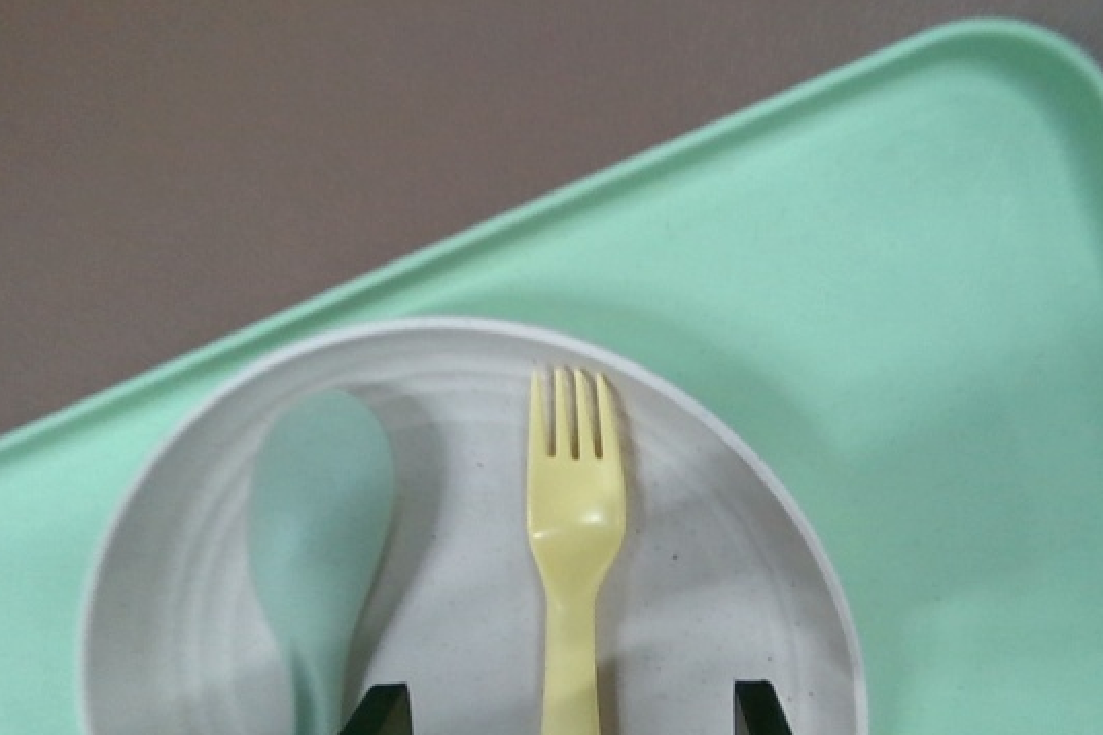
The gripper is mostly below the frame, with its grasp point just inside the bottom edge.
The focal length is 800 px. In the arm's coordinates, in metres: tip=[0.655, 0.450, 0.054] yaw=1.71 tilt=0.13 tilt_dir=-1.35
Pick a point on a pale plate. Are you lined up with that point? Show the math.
Pale plate: pixel (754, 567)
Spot straight below the gripper: (605, 626)
Offset right in the image: about 0.039 m
Offset up in the image: about 0.018 m
Image right, in the arm's axes = (cos(yaw), sin(yaw)) = (cos(1.71), sin(1.71)) = (-0.139, 0.990)
Image up, in the arm's axes = (-sin(yaw), cos(yaw)) = (-0.990, -0.139)
Move = offset right * image right + offset up * image up = 0.039 * (-0.139, 0.990) + 0.018 * (-0.990, -0.139) = (-0.023, 0.036) m
New position = tip + move = (0.655, 0.450) + (-0.023, 0.036) = (0.632, 0.486) m
Length of the move = sqrt((-0.023)^2 + 0.036^2) = 0.043 m
Lined up (within 0.02 m)? 0.043 >= 0.02, so no
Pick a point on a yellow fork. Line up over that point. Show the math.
Yellow fork: pixel (575, 587)
Spot straight below the gripper: (605, 626)
Offset right in the image: about -0.006 m
Offset up in the image: about 0.012 m
Image right, in the arm's axes = (cos(yaw), sin(yaw)) = (cos(1.71), sin(1.71)) = (-0.139, 0.990)
Image up, in the arm's axes = (-sin(yaw), cos(yaw)) = (-0.990, -0.139)
Move = offset right * image right + offset up * image up = -0.006 * (-0.139, 0.990) + 0.012 * (-0.990, -0.139) = (-0.011, -0.008) m
New position = tip + move = (0.655, 0.450) + (-0.011, -0.008) = (0.644, 0.442) m
Length of the move = sqrt((-0.011)^2 + (-0.008)^2) = 0.014 m
Lined up to begin with (within 0.02 m)? 0.014 < 0.02, so yes
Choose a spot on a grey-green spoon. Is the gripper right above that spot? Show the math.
Grey-green spoon: pixel (322, 523)
Spot straight below the gripper: (605, 626)
Offset right in the image: about -0.065 m
Offset up in the image: about 0.032 m
Image right, in the arm's axes = (cos(yaw), sin(yaw)) = (cos(1.71), sin(1.71)) = (-0.139, 0.990)
Image up, in the arm's axes = (-sin(yaw), cos(yaw)) = (-0.990, -0.139)
Move = offset right * image right + offset up * image up = -0.065 * (-0.139, 0.990) + 0.032 * (-0.990, -0.139) = (-0.023, -0.069) m
New position = tip + move = (0.655, 0.450) + (-0.023, -0.069) = (0.632, 0.381) m
Length of the move = sqrt((-0.023)^2 + (-0.069)^2) = 0.073 m
Lined up (within 0.02 m)? 0.073 >= 0.02, so no
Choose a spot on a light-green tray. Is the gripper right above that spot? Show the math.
Light-green tray: pixel (951, 316)
Spot straight below the gripper: (605, 626)
Offset right in the image: about 0.087 m
Offset up in the image: about 0.080 m
Image right, in the arm's axes = (cos(yaw), sin(yaw)) = (cos(1.71), sin(1.71)) = (-0.139, 0.990)
Image up, in the arm's axes = (-sin(yaw), cos(yaw)) = (-0.990, -0.139)
Move = offset right * image right + offset up * image up = 0.087 * (-0.139, 0.990) + 0.080 * (-0.990, -0.139) = (-0.091, 0.075) m
New position = tip + move = (0.655, 0.450) + (-0.091, 0.075) = (0.564, 0.525) m
Length of the move = sqrt((-0.091)^2 + 0.075^2) = 0.118 m
Lined up (within 0.02 m)? 0.118 >= 0.02, so no
